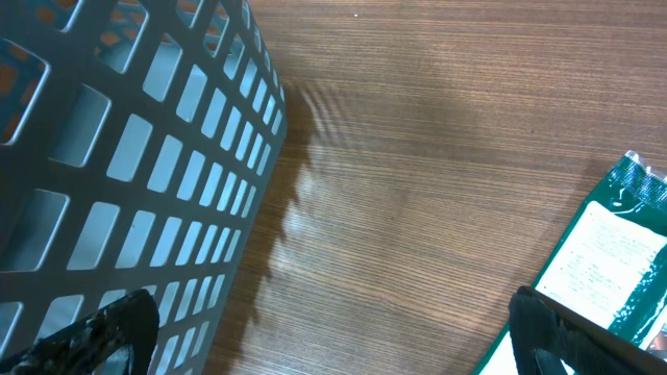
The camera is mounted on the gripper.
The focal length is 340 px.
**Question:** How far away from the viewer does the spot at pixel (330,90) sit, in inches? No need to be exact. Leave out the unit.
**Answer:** 14

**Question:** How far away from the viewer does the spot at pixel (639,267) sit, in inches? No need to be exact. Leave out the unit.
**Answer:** 10

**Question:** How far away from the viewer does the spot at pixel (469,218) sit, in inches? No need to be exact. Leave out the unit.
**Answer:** 11

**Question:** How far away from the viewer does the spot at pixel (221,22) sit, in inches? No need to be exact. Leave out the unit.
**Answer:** 7

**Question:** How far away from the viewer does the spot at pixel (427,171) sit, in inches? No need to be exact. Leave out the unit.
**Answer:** 12

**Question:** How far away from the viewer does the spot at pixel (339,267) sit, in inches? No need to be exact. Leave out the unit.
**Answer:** 12

